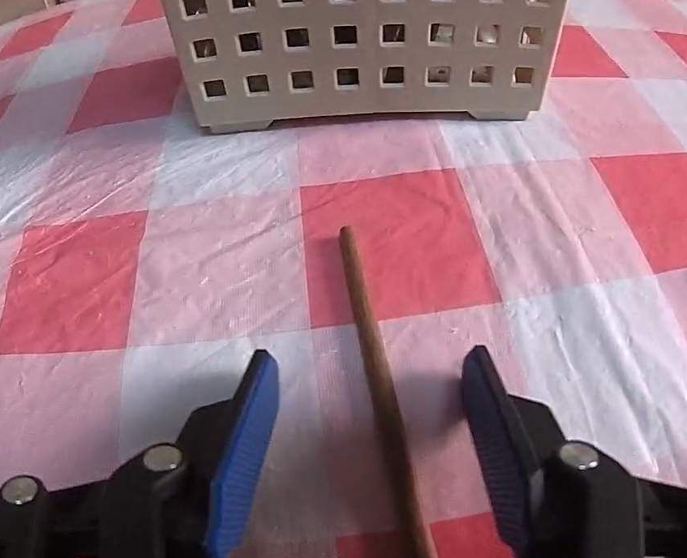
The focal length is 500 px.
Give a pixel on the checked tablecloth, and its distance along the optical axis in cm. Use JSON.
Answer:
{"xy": [49, 276], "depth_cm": 15.8}

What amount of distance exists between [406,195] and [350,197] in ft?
0.06

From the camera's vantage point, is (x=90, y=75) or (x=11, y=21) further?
(x=11, y=21)

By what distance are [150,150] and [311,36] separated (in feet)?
0.28

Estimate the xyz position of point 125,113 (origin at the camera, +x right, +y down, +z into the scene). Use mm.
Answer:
(-104, -76, 212)

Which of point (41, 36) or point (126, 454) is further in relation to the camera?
point (41, 36)

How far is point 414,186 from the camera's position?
0.17m

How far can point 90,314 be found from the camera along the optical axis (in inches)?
5.87

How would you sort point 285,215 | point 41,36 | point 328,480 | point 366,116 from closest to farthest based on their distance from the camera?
point 328,480 → point 285,215 → point 366,116 → point 41,36

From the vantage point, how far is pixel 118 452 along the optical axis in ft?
0.40

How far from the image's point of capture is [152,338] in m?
0.14

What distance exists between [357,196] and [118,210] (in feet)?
0.29

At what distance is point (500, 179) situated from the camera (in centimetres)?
17.2

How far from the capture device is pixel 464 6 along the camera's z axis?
0.485ft

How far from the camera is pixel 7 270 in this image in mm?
161

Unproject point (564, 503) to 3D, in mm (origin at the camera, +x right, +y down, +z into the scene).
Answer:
(36, 38, 71)

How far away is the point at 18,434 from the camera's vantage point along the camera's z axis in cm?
12.5

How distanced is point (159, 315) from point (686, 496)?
0.474 ft
